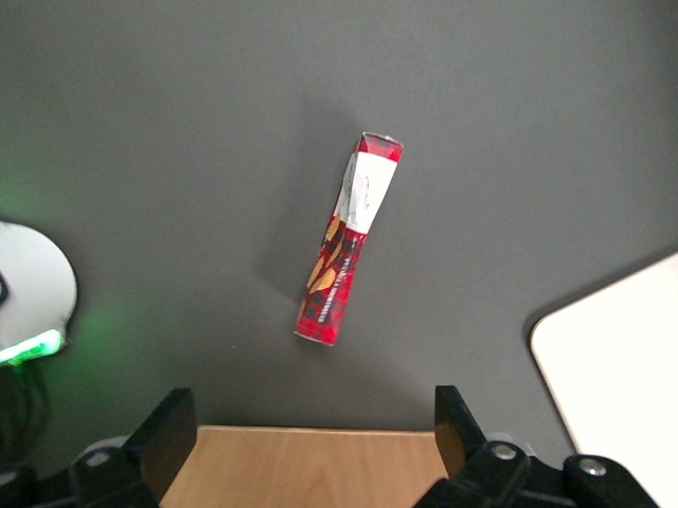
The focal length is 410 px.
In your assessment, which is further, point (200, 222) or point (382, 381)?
point (382, 381)

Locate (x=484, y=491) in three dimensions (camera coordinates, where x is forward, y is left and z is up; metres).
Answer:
(0.085, -0.030, -0.048)

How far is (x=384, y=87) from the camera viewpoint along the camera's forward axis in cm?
47.0

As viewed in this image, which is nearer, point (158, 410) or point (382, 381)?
point (158, 410)

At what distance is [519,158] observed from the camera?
484 millimetres

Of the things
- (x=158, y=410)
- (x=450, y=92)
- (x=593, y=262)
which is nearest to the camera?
(x=158, y=410)

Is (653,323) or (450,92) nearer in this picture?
(450,92)

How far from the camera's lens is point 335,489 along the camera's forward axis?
423mm

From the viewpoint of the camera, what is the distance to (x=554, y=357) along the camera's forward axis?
521mm

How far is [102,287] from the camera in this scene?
19.93 inches

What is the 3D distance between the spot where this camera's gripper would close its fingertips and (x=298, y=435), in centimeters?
39.2

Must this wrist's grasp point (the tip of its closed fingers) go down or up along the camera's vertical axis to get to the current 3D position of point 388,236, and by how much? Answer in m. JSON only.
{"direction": "up", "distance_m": 0.080}

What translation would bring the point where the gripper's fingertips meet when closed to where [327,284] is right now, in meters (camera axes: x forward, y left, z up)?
(0.237, 0.002, 0.028)

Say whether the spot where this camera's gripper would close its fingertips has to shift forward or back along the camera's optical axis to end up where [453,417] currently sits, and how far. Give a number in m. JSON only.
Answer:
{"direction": "back", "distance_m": 0.041}

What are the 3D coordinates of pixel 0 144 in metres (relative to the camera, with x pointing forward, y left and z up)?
(0.478, 0.399, 0.135)

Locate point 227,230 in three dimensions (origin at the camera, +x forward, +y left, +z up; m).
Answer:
(0.496, 0.139, 0.035)

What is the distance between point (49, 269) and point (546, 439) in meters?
0.656

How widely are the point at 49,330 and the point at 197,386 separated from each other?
184 mm

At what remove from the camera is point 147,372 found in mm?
524

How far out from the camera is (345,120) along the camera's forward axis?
0.476 metres

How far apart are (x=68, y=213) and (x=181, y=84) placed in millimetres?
207

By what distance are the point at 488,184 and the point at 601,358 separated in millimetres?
269

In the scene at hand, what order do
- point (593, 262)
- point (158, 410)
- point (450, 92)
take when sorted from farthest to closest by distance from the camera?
point (593, 262) > point (450, 92) > point (158, 410)

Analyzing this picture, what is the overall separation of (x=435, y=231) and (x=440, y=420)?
377 millimetres

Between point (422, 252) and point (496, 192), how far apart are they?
0.113 metres

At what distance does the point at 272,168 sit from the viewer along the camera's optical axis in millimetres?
485

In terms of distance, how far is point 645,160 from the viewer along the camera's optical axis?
48.5 centimetres
